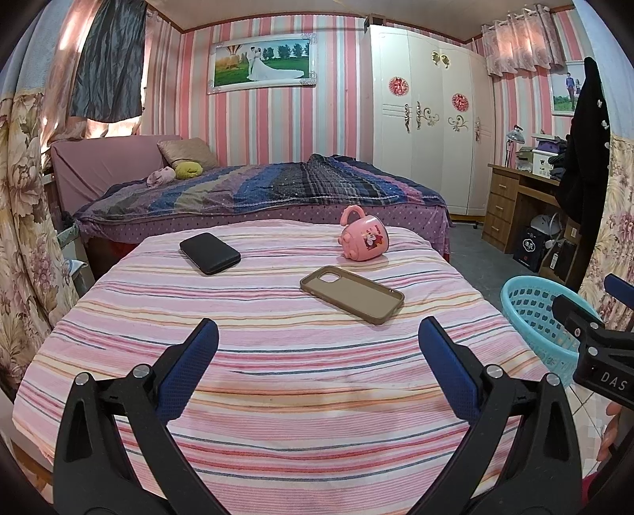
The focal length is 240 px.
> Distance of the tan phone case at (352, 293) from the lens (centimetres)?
35.0 centimetres
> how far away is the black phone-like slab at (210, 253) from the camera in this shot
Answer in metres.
0.443 metres
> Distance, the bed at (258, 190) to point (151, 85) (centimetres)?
226.8 centimetres
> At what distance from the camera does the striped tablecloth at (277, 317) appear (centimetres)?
30.4 centimetres
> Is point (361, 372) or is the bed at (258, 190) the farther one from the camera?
the bed at (258, 190)
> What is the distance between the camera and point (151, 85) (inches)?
67.9 inches
